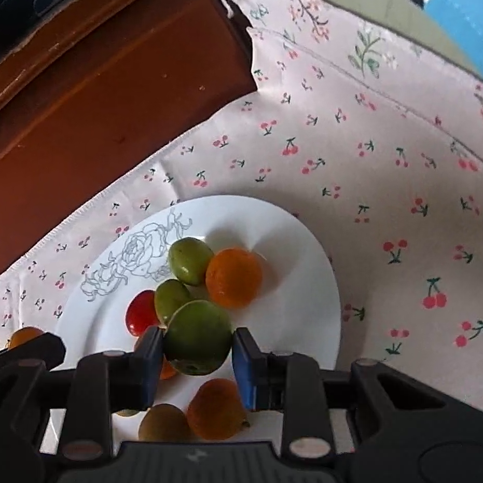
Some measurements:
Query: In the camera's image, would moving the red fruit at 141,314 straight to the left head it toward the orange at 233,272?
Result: no
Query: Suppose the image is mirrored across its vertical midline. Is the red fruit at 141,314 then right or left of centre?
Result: right
